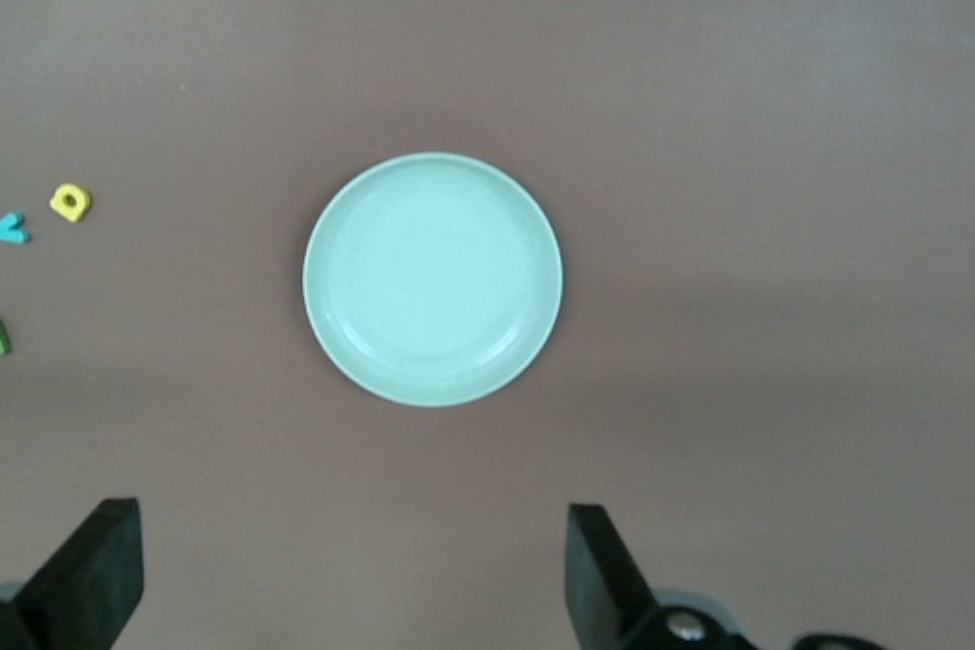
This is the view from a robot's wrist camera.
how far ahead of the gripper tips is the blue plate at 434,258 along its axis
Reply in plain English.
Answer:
41.1cm or so.
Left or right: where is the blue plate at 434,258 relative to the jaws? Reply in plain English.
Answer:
It's right for the blue plate at 434,258.
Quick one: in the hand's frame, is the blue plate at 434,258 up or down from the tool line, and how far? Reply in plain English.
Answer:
The blue plate at 434,258 is 1.1cm up.
